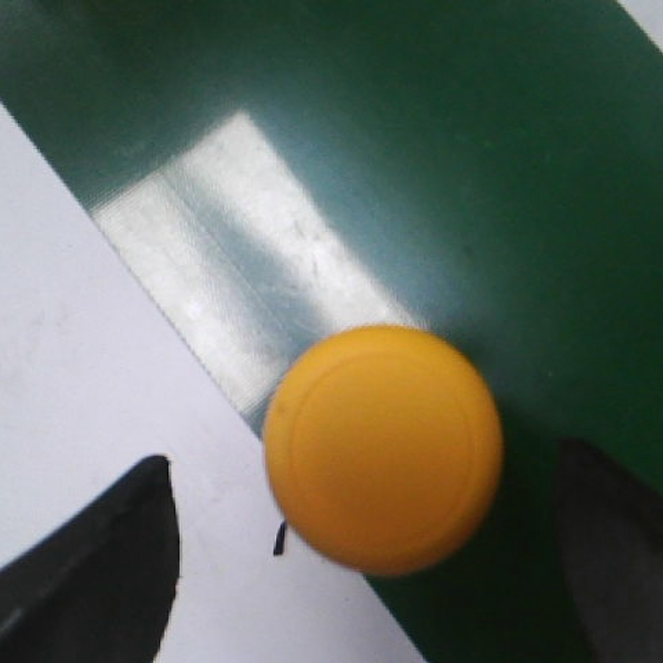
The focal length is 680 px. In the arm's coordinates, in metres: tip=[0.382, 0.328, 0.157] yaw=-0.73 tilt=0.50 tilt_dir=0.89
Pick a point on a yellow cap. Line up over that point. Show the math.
Yellow cap: pixel (384, 448)
Where the gripper would land: (376, 502)
Error right in the picture ~ 0.001 m
Error up in the picture ~ 0.009 m
Picture right, in the arm's axes = (cos(yaw), sin(yaw)) = (cos(-0.73), sin(-0.73)) = (0.745, -0.667)
Picture up, in the arm's axes = (-sin(yaw), cos(yaw)) = (0.667, 0.745)
Move = error right * picture right + error up * picture up = 0.001 * (0.745, -0.667) + 0.009 * (0.667, 0.745) = (0.007, 0.006) m
Target = tip + move = (0.382, 0.328) + (0.007, 0.006) = (0.389, 0.334) m
Distance to move = sqrt(0.007**2 + 0.006**2) = 0.009 m
Lined up already (within 0.02 m)? 0.009 < 0.02, so yes
